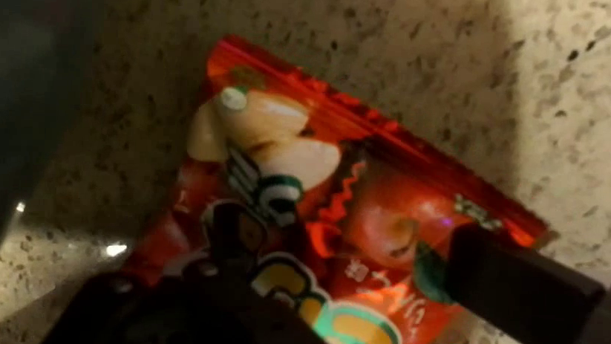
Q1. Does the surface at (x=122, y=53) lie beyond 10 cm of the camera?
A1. yep

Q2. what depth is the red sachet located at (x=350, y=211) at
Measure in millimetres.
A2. about 139 mm

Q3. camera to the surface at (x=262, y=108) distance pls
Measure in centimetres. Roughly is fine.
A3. about 14 cm

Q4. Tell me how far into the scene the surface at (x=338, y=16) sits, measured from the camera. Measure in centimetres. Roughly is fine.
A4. about 16 cm

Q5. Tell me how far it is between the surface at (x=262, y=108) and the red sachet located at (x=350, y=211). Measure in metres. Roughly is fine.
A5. about 0.03 m

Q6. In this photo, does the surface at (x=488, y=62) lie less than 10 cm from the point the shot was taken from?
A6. nope

